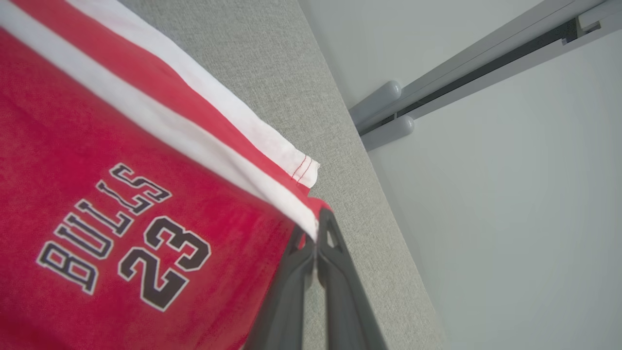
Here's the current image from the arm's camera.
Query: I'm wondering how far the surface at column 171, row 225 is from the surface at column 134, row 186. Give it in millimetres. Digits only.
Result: 25
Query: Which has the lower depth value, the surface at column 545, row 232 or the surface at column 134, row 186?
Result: surface at column 134, row 186
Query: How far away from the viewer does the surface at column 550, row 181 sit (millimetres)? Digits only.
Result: 335
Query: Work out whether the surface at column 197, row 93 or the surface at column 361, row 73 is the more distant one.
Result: surface at column 361, row 73
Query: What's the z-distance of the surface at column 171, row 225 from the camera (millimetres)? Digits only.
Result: 118
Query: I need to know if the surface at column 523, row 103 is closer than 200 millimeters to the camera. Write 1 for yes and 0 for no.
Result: 0
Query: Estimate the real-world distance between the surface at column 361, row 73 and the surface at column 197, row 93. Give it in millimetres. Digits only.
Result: 445
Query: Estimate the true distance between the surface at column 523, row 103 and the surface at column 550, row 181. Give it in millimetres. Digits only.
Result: 119
